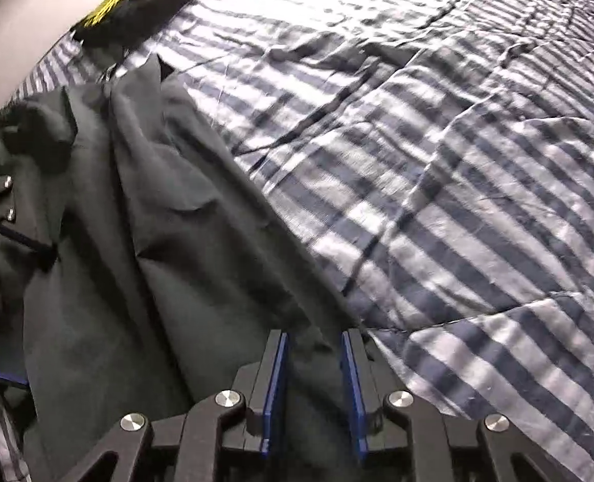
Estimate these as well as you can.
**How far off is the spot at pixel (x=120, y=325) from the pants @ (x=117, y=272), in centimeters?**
2.9 centimeters

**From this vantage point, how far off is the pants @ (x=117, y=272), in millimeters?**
151 millimeters

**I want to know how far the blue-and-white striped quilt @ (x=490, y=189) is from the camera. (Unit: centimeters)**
13.8 centimeters

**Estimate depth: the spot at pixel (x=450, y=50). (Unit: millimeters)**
179 millimeters

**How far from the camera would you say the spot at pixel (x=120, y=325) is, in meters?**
0.143 meters

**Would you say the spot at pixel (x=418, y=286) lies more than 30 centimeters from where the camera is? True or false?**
false

